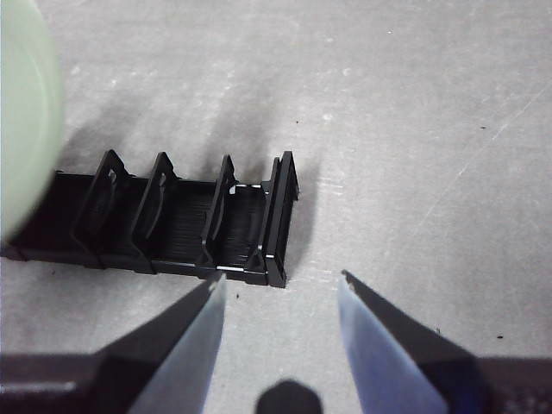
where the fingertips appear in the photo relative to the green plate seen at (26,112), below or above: below
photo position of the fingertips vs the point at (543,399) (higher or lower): higher
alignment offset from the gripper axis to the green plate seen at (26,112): 16.8 cm to the left; 3.7 cm up
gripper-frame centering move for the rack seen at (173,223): 12.3 cm to the left; 10.6 cm down
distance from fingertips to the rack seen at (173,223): 33.9 cm
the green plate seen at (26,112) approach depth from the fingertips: 15.6 cm
